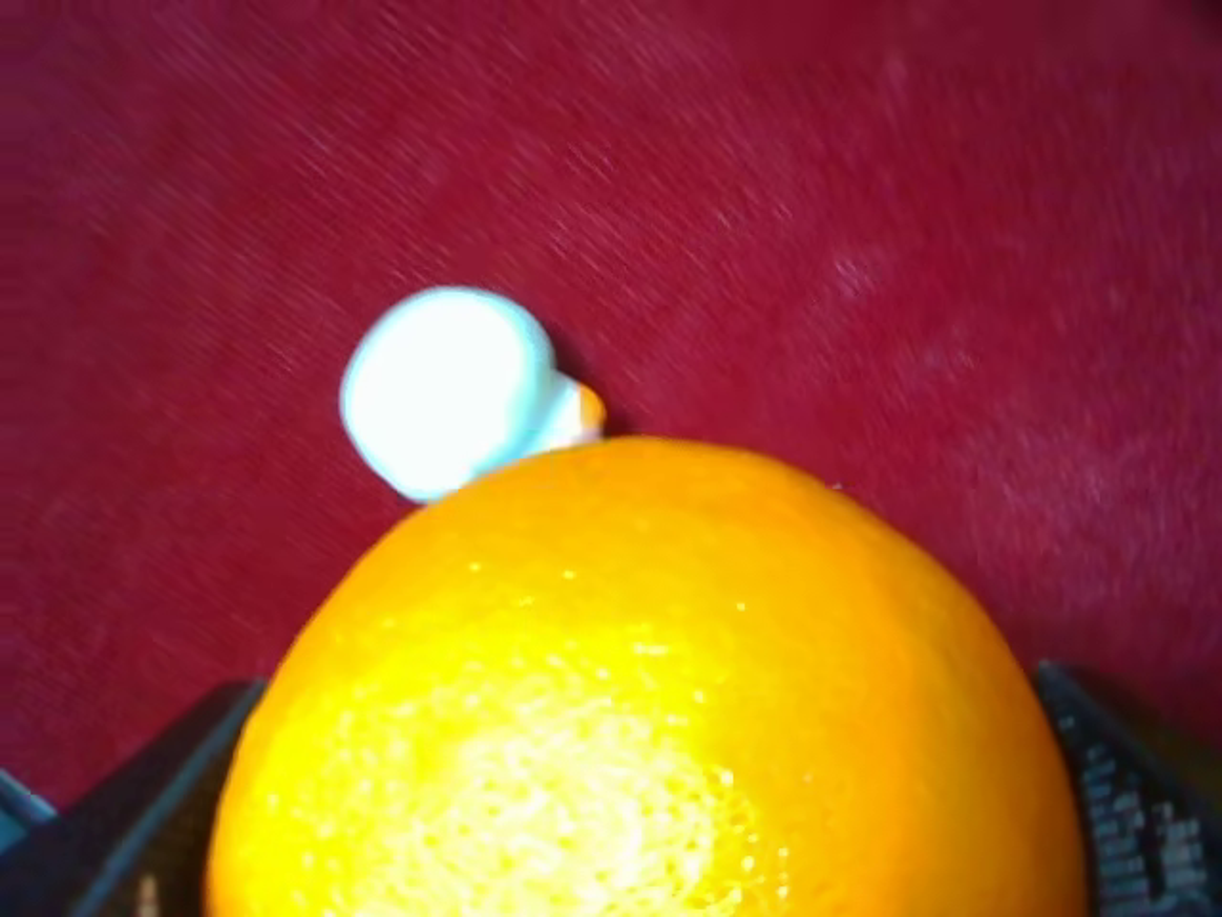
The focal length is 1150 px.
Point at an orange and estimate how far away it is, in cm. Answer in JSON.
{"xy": [650, 690], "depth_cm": 7.6}
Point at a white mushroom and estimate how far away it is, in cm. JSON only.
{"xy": [449, 390], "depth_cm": 22.7}
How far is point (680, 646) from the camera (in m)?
0.078
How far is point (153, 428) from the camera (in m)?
0.276
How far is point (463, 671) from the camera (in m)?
0.079
